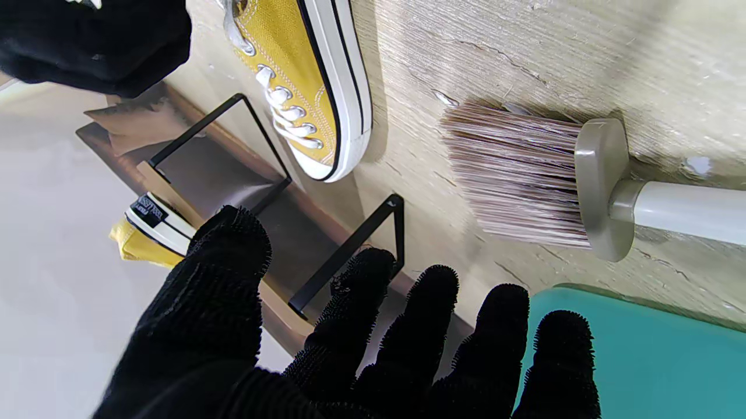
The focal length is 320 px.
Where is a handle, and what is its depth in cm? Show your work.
Location: (700, 211)
Edge pixels: (688, 233), (694, 186)
Size in the image = sqrt((694 - 688)^2 + (233 - 186)^2) = 47 px
Real size ≈ 1.7 cm
Depth = focal length * real size / size in the image = 320 * 1.7 / 47 = 11.6 cm
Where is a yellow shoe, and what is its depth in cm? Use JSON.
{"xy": [294, 38], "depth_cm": 17.4}
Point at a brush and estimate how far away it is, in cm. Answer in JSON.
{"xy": [552, 194], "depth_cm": 15.6}
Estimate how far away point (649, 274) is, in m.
0.170
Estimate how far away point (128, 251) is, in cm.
31.6
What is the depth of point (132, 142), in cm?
65.8
